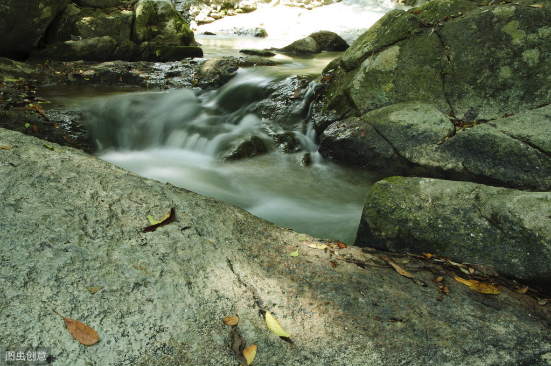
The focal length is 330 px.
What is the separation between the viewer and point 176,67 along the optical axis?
8.52 metres

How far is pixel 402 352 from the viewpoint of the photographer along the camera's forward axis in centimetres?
176

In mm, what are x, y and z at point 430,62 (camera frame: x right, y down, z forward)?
(2384, -1859, 5090)

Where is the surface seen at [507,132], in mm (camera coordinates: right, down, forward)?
(2746, -597, 3926)

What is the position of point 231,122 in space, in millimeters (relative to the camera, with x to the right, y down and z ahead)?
(-852, -1172, 6465)

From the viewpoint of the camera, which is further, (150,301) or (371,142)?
(371,142)

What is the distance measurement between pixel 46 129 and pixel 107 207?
3256mm

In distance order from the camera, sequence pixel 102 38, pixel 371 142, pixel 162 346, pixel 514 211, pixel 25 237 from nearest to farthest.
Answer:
pixel 162 346
pixel 25 237
pixel 514 211
pixel 371 142
pixel 102 38

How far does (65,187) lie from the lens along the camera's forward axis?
7.54ft

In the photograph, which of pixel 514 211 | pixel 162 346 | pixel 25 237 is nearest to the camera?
pixel 162 346

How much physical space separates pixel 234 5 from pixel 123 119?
23995 millimetres

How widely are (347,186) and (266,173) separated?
4.07ft

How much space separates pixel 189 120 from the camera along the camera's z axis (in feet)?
21.1

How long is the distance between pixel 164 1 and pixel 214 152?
21.3 feet

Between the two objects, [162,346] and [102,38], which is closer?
[162,346]

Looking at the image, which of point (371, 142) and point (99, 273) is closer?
point (99, 273)

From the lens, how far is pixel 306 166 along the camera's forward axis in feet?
17.7

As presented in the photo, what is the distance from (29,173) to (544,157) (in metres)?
4.89

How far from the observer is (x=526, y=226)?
8.07 ft

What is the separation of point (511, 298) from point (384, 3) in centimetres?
2517

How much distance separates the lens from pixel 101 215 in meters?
2.14

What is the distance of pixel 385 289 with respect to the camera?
7.53 ft

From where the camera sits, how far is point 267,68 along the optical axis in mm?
8422
